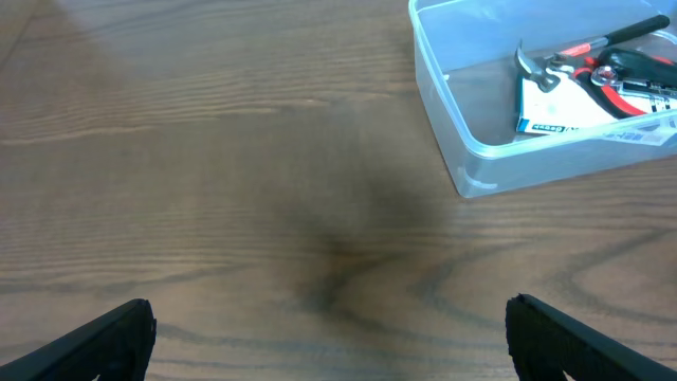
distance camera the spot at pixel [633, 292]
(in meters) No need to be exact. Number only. 0.27
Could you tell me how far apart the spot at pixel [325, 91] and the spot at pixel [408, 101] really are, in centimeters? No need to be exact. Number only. 10
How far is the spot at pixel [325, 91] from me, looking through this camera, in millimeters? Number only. 407
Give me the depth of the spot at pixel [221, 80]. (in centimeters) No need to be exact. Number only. 44
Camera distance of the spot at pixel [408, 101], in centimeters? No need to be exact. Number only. 38
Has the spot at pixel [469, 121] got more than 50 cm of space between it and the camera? no
